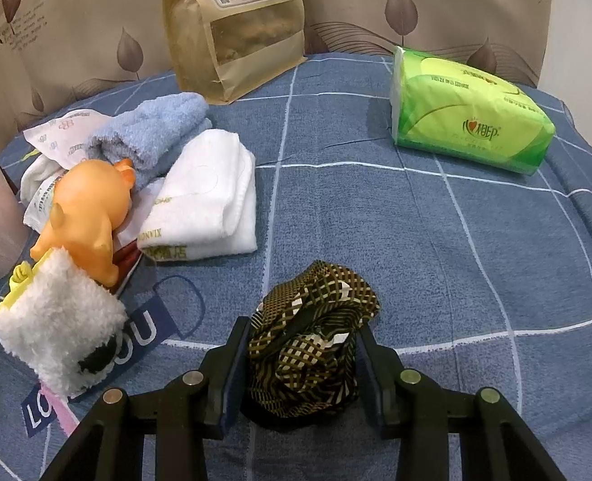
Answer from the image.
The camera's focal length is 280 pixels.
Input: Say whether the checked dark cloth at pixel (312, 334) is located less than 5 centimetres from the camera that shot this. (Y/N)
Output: N.
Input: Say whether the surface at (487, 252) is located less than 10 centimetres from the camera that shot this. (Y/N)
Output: N.
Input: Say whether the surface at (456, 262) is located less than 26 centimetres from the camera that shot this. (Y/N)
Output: Y.
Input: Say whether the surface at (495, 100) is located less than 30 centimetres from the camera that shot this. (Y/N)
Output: Y.
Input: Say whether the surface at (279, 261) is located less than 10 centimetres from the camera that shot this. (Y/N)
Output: N.
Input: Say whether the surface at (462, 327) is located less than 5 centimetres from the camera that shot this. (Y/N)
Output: N.
